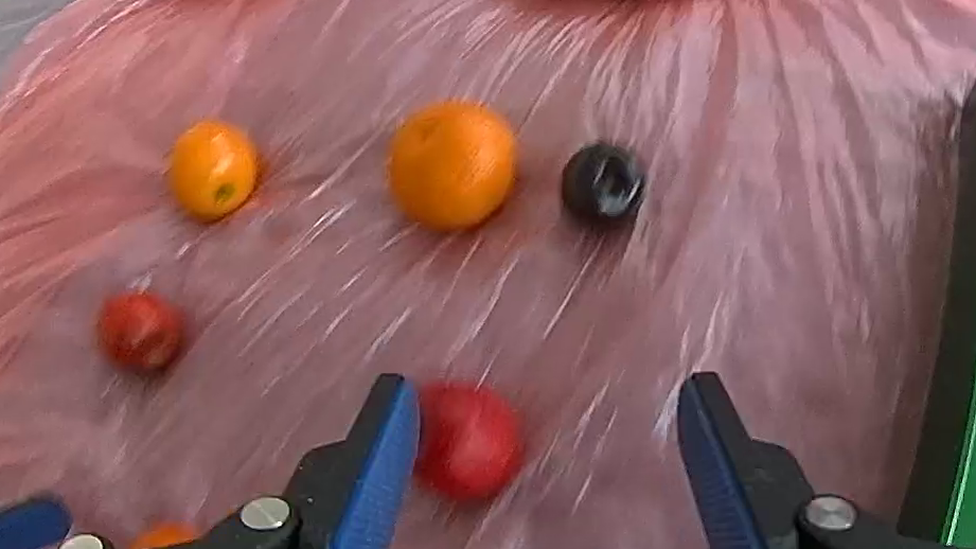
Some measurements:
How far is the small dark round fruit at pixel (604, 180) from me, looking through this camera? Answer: 0.199 m
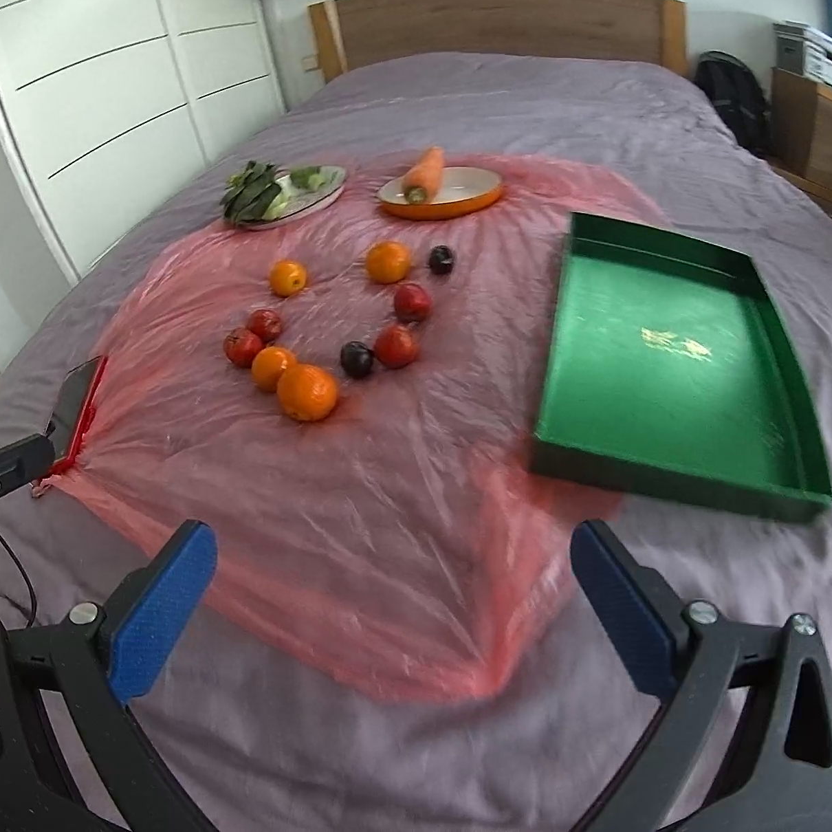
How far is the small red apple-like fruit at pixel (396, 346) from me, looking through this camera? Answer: 0.315 m
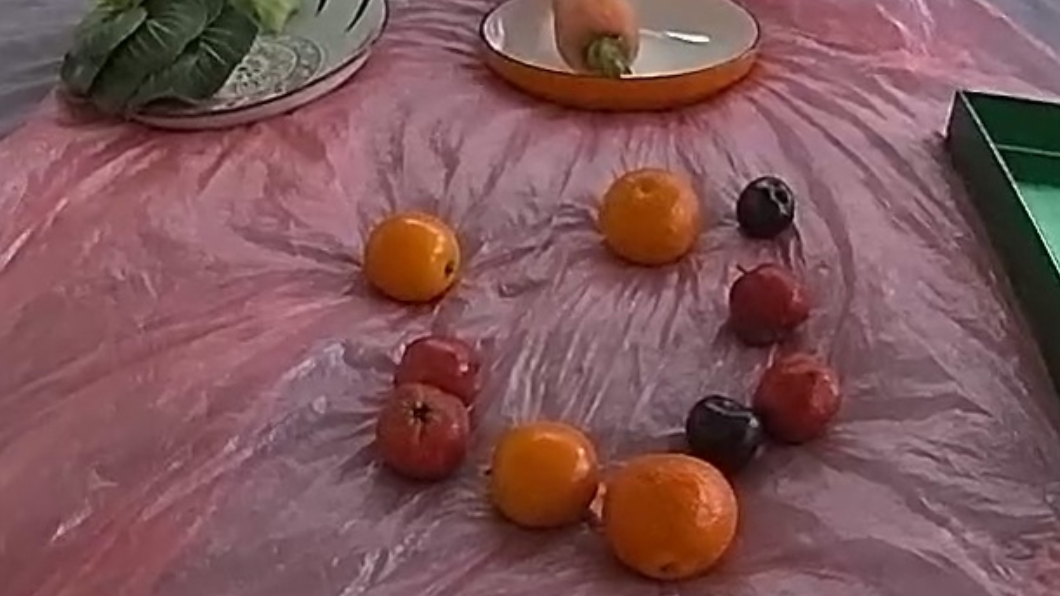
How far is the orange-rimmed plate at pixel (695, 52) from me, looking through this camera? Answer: 0.623 m
